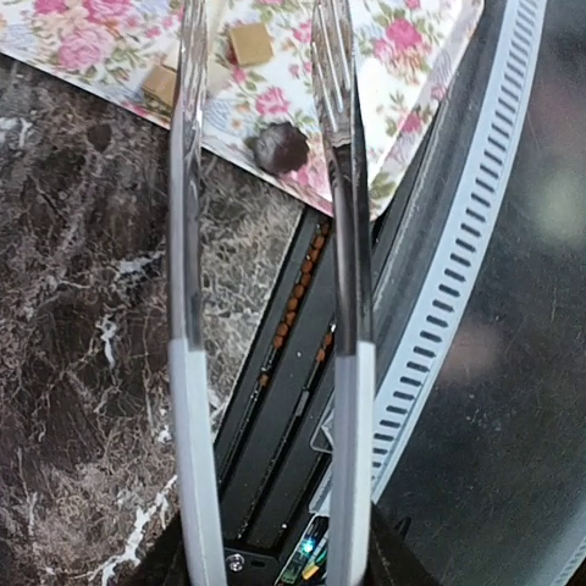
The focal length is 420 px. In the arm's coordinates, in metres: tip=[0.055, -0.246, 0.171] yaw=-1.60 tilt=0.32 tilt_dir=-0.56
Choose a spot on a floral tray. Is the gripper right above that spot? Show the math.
Floral tray: at (100, 45)
Where the gripper would land: (231, 347)
Offset right in the image ≈ -0.076 m
Offset up in the image ≈ 0.186 m
Image right, in the arm's axes = (cos(yaw), sin(yaw)) = (cos(-1.60), sin(-1.60)) = (-0.029, -1.000)
Image up, in the arm's axes = (-sin(yaw), cos(yaw)) = (1.000, -0.029)
Move = offset right × image right + offset up × image up = -0.076 × (-0.029, -1.000) + 0.186 × (1.000, -0.029) = (0.188, 0.071) m
Goal = tip + move = (0.055, -0.246) + (0.188, 0.071) = (0.243, -0.175) m
Length of the move = √(0.188² + 0.071²) = 0.201 m
Lined up (within 0.02 m)? 0.201 ≥ 0.02, so no
